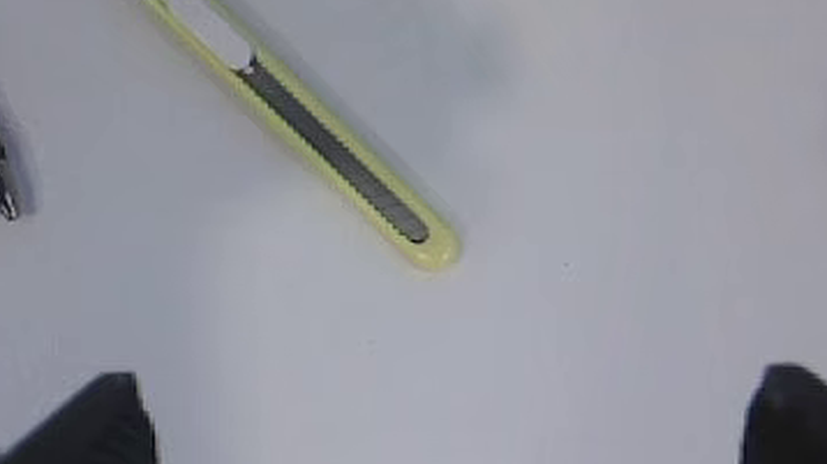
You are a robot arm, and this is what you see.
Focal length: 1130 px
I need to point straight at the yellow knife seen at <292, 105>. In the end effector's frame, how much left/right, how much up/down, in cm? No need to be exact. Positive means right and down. -4, 4
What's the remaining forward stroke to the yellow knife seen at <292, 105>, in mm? 201
